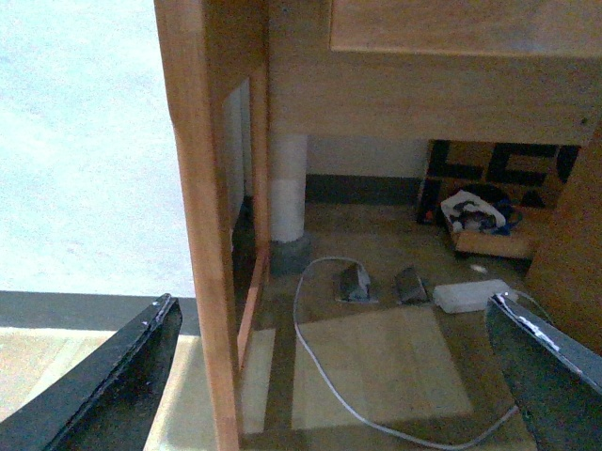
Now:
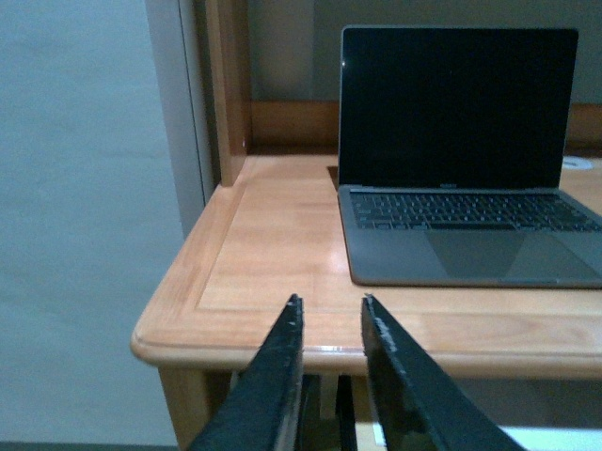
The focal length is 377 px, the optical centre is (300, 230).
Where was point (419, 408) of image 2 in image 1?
on the gripper
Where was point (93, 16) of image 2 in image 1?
out of view
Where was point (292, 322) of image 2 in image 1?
on the gripper
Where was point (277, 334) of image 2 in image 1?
on the gripper
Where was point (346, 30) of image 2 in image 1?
out of view
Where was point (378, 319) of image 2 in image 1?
on the gripper
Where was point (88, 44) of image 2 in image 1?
out of view
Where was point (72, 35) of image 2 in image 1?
out of view
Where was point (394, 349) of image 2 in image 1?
on the gripper
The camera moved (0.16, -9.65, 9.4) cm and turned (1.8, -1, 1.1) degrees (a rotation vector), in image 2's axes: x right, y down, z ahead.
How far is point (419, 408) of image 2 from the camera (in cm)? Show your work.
Same point in image 1: it moves with the camera, so can't triangulate
Estimated depth ≈ 6.3 cm
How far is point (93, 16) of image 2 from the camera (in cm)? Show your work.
Same point in image 1: out of view, so can't triangulate
Estimated depth ≈ 43.1 cm
